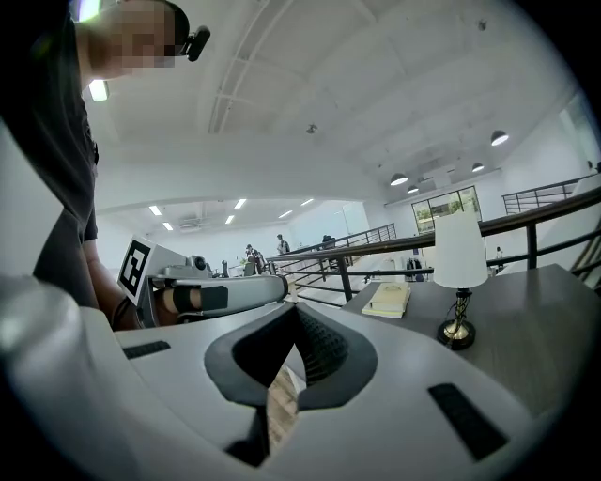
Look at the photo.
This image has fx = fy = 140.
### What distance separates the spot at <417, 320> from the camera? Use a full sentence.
From the lens, the spot at <417, 320> is about 42.1 centimeters away.

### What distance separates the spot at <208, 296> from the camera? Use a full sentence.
From the lens, the spot at <208, 296> is about 11.8 centimeters away.

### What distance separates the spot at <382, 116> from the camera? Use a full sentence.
From the lens, the spot at <382, 116> is about 249.0 centimeters away.

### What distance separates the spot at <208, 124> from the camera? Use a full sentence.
From the lens, the spot at <208, 124> is about 179.9 centimeters away.

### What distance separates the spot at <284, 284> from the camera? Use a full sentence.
From the lens, the spot at <284, 284> is about 13.9 centimeters away.

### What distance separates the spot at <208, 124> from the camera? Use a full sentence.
From the lens, the spot at <208, 124> is about 179.5 centimeters away.

